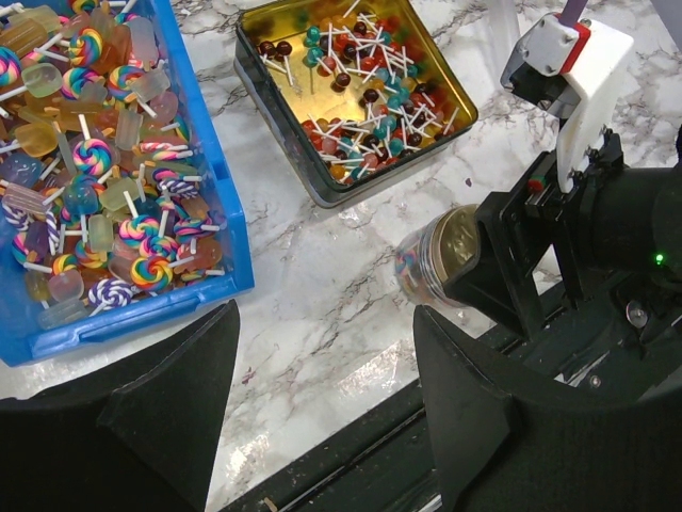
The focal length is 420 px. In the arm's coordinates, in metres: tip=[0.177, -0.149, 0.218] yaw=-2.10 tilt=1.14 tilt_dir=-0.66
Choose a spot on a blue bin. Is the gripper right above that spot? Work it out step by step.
Blue bin: at (25, 341)
Spot straight below the gripper: (263, 344)
Offset right in the image ≈ -0.147 m
Offset up in the image ≈ -0.005 m
Image right, in the arm's axes = (cos(yaw), sin(yaw)) = (cos(-2.10), sin(-2.10)) = (-0.505, -0.863)
Image up, in the arm's axes = (-sin(yaw), cos(yaw)) = (0.863, -0.505)
Move = offset right × image right + offset up × image up = -0.147 × (-0.505, -0.863) + (-0.005) × (0.863, -0.505) = (0.070, 0.129) m
New position = tip + move = (0.177, -0.149) + (0.070, 0.129) = (0.247, -0.020) m
Length of the move = √(0.070² + 0.129²) = 0.147 m
Lined up (within 0.02 m)? 0.147 ≥ 0.02, so no
